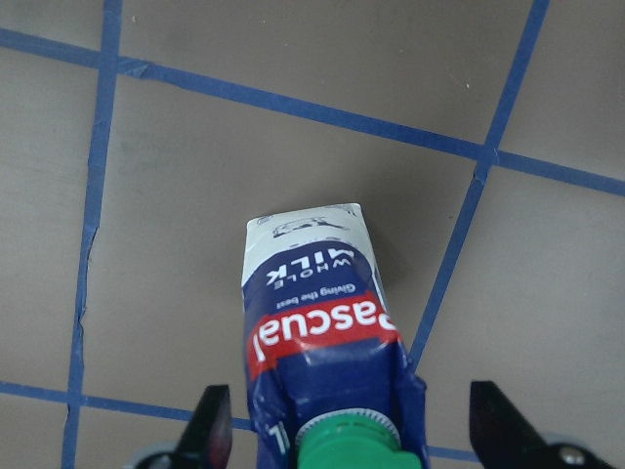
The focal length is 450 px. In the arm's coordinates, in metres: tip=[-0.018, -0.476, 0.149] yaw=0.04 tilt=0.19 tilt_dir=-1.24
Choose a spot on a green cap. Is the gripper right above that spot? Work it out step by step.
Green cap: pixel (344, 440)
Where the gripper would land: (319, 259)
Offset right in the image ≈ -0.006 m, after correcting for the viewing angle (in raw pixels, the point is right of the landing spot)
Offset up in the image ≈ 0.014 m, after correcting for the viewing angle (in raw pixels, the point is below the landing spot)
Image right, in the arm's axes = (cos(yaw), sin(yaw)) = (cos(0.04), sin(0.04)) = (0.999, 0.040)
Image up, in the arm's axes = (-sin(yaw), cos(yaw)) = (-0.040, 0.999)
Move = offset right * image right + offset up * image up = -0.006 * (0.999, 0.040) + 0.014 * (-0.040, 0.999) = (-0.007, 0.014) m
Target = tip + move = (-0.018, -0.476) + (-0.007, 0.014) = (-0.025, -0.462) m
Length of the move = sqrt((-0.007)^2 + 0.014^2) = 0.016 m
Lined up (within 0.02 m)? 0.016 < 0.02, so yes
